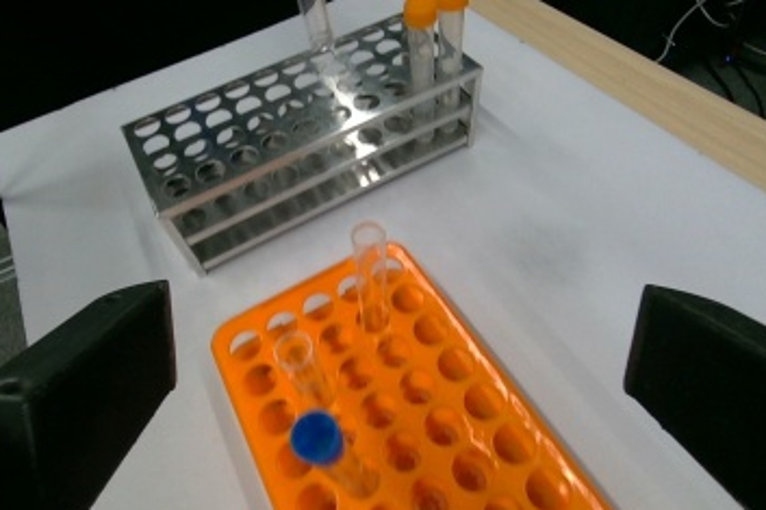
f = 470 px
Q: What depth does the camera see the blue cap at, in m? Return JSON.
A: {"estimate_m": 0.154}
Q: How much jaw opening does the blue cap require, in m? Return JSON.
A: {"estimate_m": 0.016}
Q: I want to know how far the orange rack is from the camera. In m, please. Return JSON.
A: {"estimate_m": 0.224}
Q: What is the distance between the blue cap located at (315, 432) and the orange rack located at (445, 428), measured point to point, in m? Return JSON.
A: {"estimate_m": 0.094}
